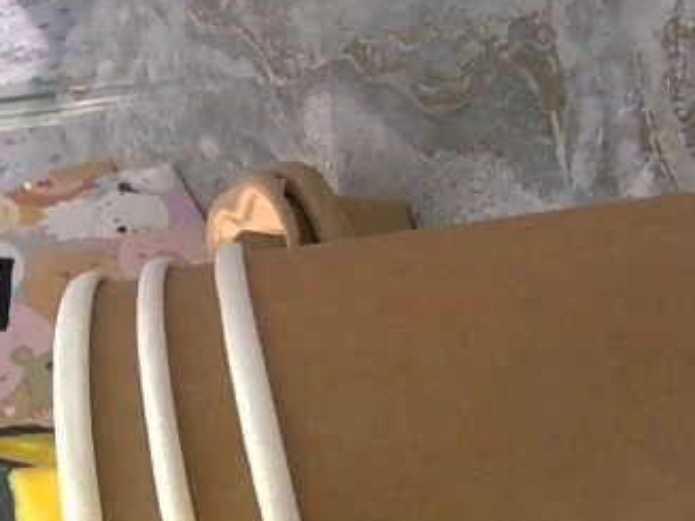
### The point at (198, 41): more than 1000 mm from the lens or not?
No

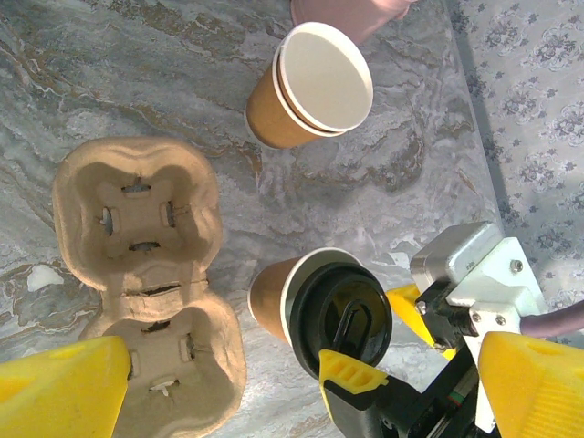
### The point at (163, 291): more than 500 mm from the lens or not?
No

